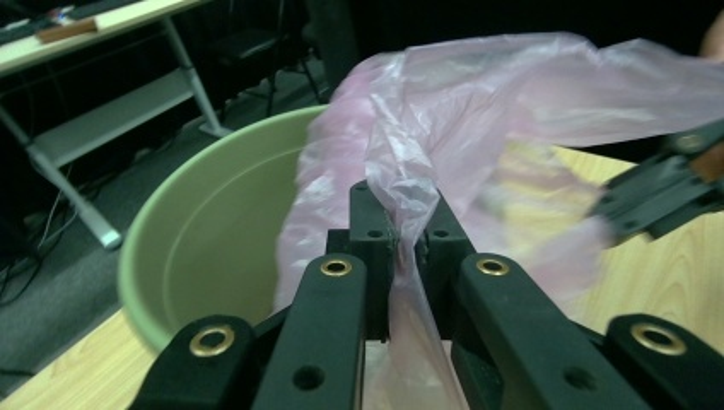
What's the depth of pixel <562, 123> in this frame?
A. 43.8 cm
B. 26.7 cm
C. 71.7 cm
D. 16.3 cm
D. 16.3 cm
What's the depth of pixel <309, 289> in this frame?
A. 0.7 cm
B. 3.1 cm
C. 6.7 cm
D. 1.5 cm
C. 6.7 cm
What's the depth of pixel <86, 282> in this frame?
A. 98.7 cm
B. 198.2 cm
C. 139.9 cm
C. 139.9 cm
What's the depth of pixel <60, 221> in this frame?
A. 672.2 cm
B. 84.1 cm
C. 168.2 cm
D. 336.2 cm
C. 168.2 cm
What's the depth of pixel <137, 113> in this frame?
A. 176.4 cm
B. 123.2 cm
A. 176.4 cm
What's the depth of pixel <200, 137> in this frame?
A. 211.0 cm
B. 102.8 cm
A. 211.0 cm
